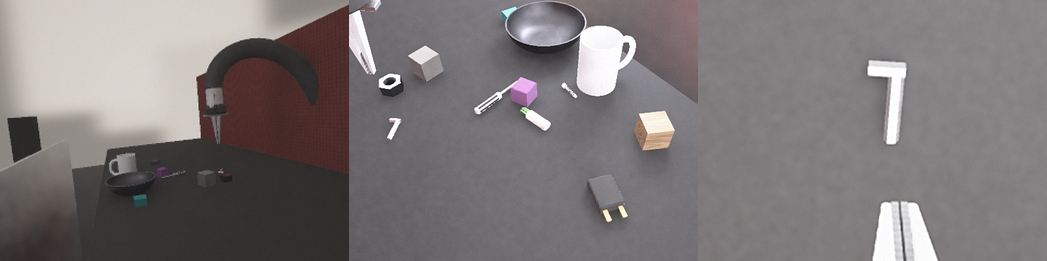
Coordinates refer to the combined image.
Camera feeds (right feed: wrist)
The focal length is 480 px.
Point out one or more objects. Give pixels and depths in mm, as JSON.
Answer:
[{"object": "hex key", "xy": [893, 95], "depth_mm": 243}]

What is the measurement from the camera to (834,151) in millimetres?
267

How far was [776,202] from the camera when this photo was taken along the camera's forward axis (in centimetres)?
28.4

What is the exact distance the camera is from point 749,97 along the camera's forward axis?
0.253 m

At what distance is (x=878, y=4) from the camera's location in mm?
229

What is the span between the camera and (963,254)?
0.300 m

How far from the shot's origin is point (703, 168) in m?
0.274
